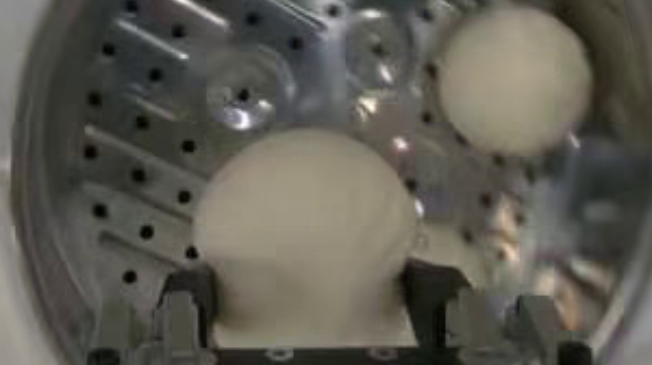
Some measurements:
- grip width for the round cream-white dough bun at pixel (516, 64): 7.4 cm
